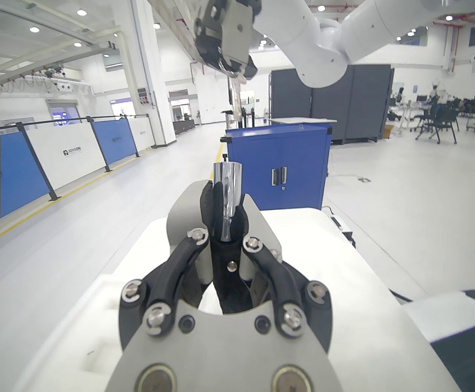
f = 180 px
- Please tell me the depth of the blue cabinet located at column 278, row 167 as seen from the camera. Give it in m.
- approximately 1.12 metres
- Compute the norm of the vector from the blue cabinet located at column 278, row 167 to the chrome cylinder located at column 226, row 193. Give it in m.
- approximately 1.08 metres
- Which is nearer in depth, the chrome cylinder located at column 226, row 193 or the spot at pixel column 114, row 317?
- the chrome cylinder located at column 226, row 193
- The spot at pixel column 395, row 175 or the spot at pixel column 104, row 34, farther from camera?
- the spot at pixel column 104, row 34
